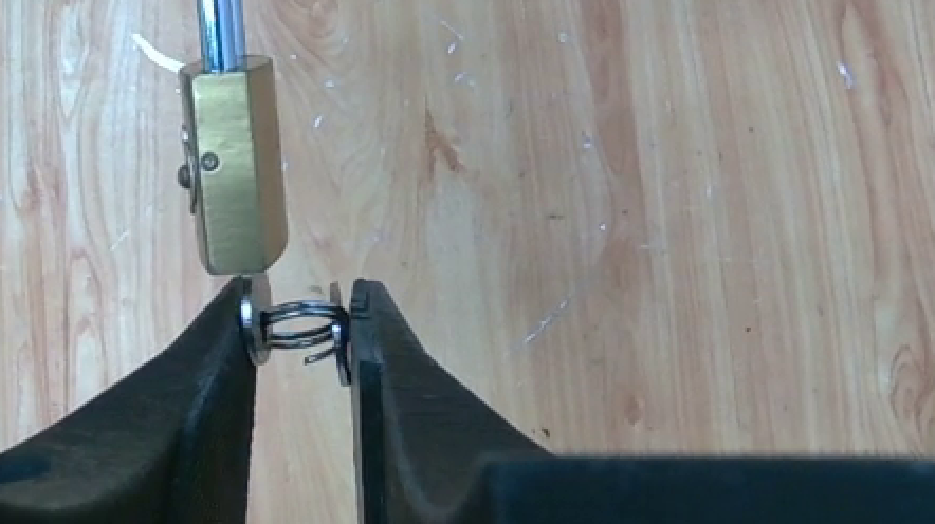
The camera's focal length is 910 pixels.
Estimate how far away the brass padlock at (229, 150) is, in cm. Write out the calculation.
True size: about 2.5 cm
Edge pixels: (223, 72), (239, 272)
Apparent size = sqrt((239 - 223)^2 + (272 - 72)^2) = 201 px
Depth = focal length * true size / apparent size = 910 * 2.5 / 201 = 11.3 cm
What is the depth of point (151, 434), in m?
0.085
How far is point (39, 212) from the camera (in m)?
0.319
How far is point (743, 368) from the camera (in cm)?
31.5
